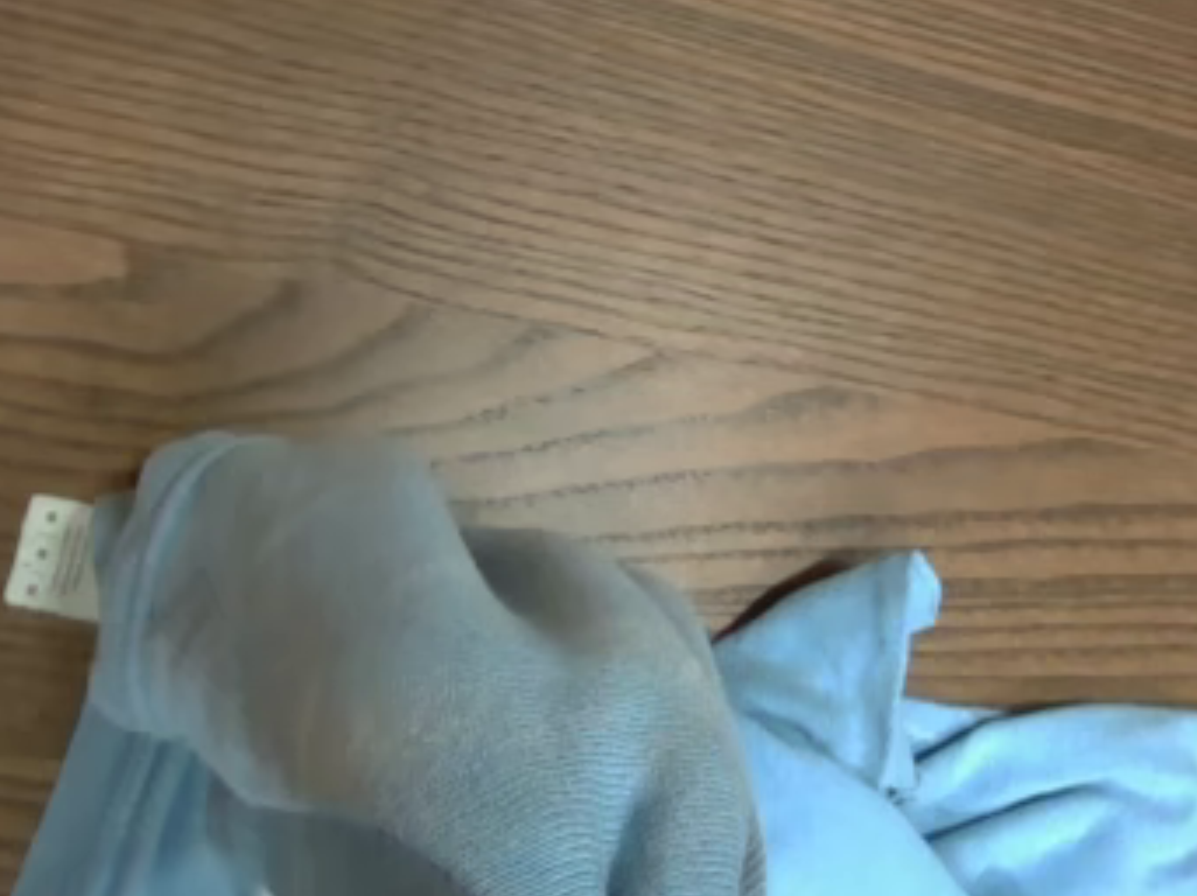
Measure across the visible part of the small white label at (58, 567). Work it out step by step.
True span ≈ 2.6 cm
Opposite edges: (50, 610), (73, 500)
Span in the image = √((73 - 50)² + (610 - 500)²) = 112 px
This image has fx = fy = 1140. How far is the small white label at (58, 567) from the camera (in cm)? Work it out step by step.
Distance = focal length × true span / span in the image = 1140 × 2.6 / 112 = 26.5 cm
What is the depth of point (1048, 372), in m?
0.326
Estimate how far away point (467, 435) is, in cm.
28.7
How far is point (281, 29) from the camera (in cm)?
27.3
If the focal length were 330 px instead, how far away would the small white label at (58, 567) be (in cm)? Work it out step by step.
Distance = focal length × true span / span in the image = 330 × 2.6 / 112 = 7.7 cm
